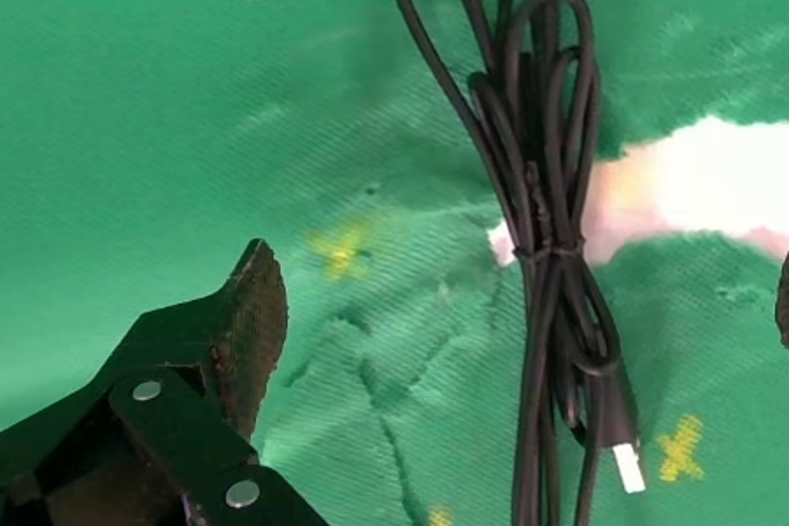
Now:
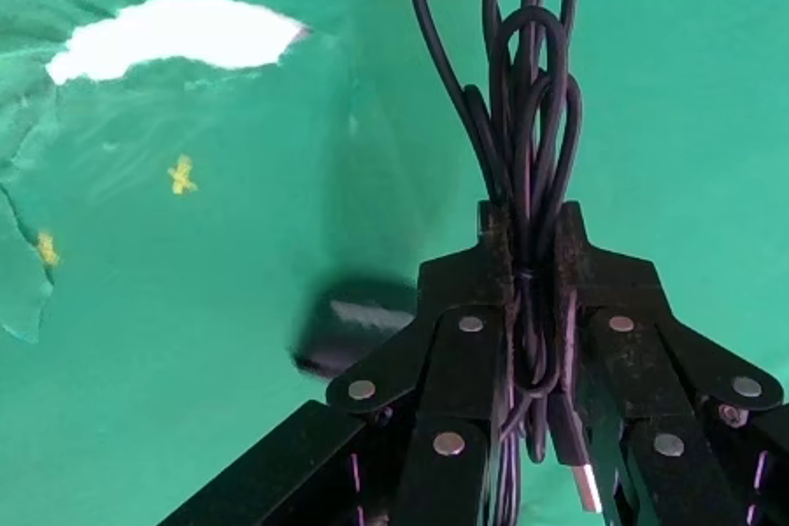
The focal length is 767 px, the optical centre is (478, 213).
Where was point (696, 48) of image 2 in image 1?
out of view
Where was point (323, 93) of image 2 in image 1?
out of view
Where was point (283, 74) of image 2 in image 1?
out of view
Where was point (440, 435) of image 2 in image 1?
on the gripper
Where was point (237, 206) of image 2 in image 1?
[772, 519]
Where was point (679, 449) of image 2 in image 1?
on the gripper
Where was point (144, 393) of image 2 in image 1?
out of view
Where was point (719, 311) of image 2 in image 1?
out of view
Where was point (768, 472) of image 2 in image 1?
on the gripper
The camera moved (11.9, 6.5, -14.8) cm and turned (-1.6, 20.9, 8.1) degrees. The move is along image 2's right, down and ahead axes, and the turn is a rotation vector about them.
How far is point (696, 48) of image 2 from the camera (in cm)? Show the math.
In image 1: out of view, so can't triangulate
Depth ≈ 40.8 cm
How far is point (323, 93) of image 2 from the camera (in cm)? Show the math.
In image 1: out of view, so can't triangulate
Depth ≈ 35.2 cm
